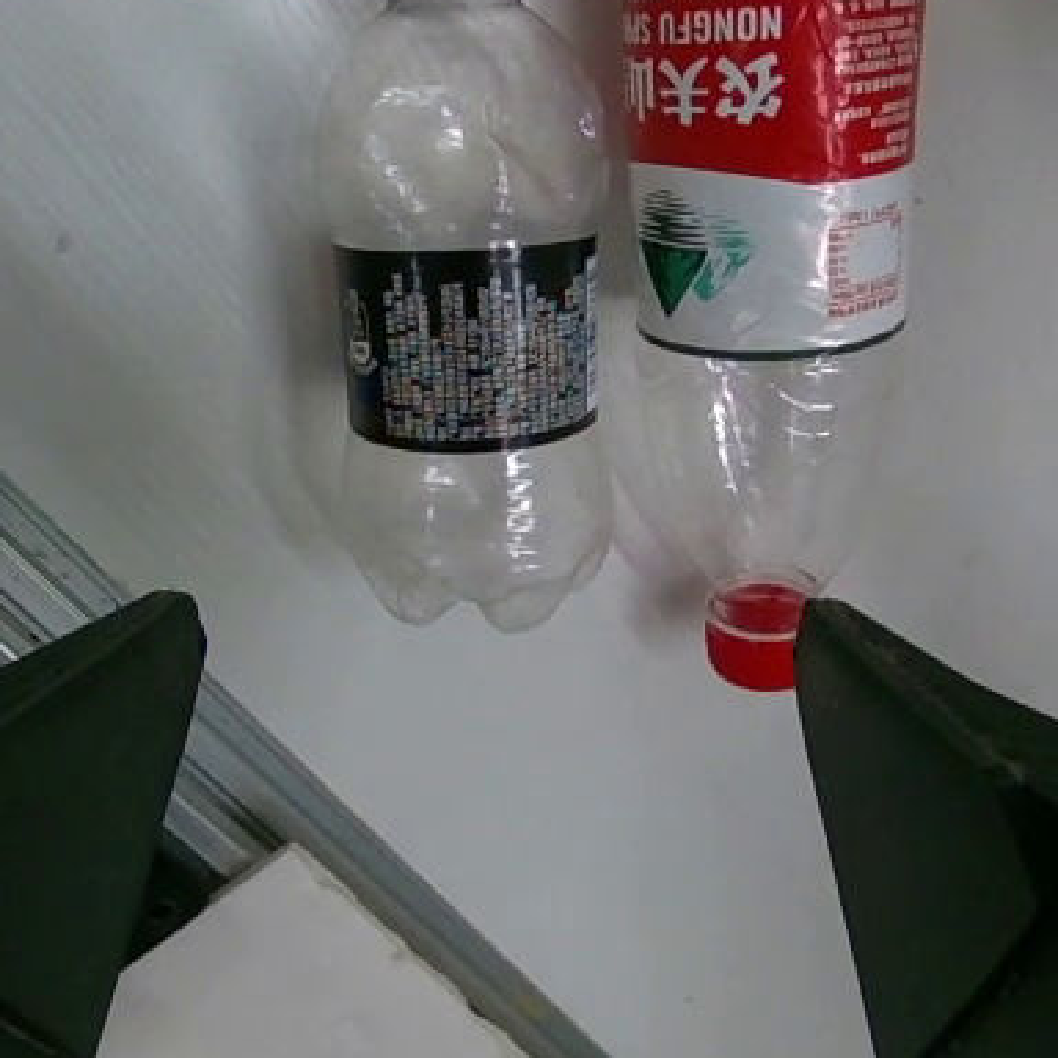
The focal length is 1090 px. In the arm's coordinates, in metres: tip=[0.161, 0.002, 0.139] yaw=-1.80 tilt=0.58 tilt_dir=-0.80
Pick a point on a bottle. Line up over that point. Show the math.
Bottle: at (461, 144)
Spot straight below the gripper: (367, 423)
Error right in the picture: about 0.021 m
Error up in the picture: about 0.054 m
Picture right, in the arm's axes = (cos(yaw), sin(yaw)) = (cos(-1.80), sin(-1.80)) = (-0.227, -0.974)
Picture up, in the arm's axes = (-sin(yaw), cos(yaw)) = (0.974, -0.227)
Move = error right * picture right + error up * picture up = 0.021 * (-0.227, -0.974) + 0.054 * (0.974, -0.227) = (0.048, -0.033) m
Target = tip + move = (0.161, 0.002) + (0.048, -0.033) = (0.209, -0.031) m
Distance to move = sqrt(0.048^2 + (-0.033)^2) = 0.058 m
Lined up already (within 0.02 m)? 0.058 >= 0.02, so no
